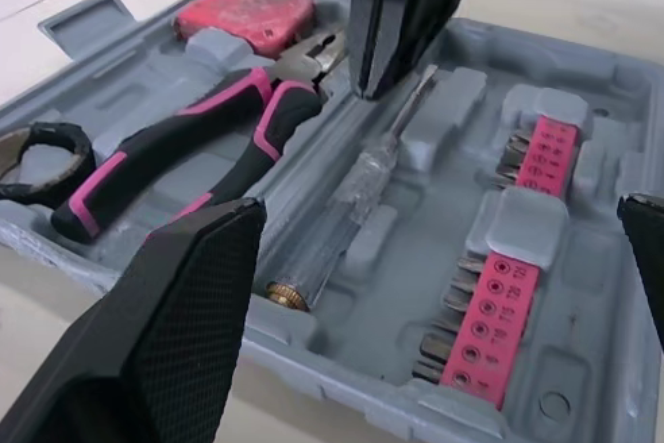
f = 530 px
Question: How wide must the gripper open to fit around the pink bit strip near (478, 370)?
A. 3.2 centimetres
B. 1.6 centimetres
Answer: B. 1.6 centimetres

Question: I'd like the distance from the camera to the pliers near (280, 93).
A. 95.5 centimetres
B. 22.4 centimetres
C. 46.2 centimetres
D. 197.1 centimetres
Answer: B. 22.4 centimetres

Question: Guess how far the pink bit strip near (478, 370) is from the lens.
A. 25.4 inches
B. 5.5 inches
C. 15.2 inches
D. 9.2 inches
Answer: B. 5.5 inches

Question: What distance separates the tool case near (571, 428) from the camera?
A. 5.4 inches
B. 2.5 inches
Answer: A. 5.4 inches

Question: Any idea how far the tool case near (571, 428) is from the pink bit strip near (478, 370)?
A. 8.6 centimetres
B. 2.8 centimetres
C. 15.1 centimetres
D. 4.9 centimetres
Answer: B. 2.8 centimetres

